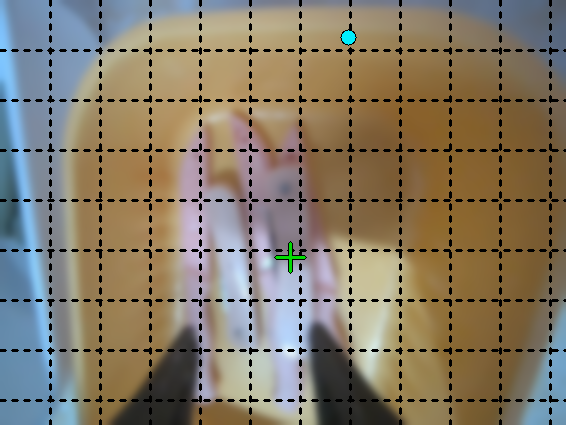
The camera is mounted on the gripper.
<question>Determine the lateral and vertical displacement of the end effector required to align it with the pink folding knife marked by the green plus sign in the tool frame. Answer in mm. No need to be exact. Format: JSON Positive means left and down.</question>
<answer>{"left_mm": -23, "down_mm": -2}</answer>
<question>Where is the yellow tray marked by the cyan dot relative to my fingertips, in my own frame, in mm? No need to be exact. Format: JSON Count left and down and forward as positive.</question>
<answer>{"left_mm": -31, "down_mm": -100, "forward_mm": 27}</answer>
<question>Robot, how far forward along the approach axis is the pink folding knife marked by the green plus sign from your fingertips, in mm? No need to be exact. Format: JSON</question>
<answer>{"answer_mm": 51}</answer>
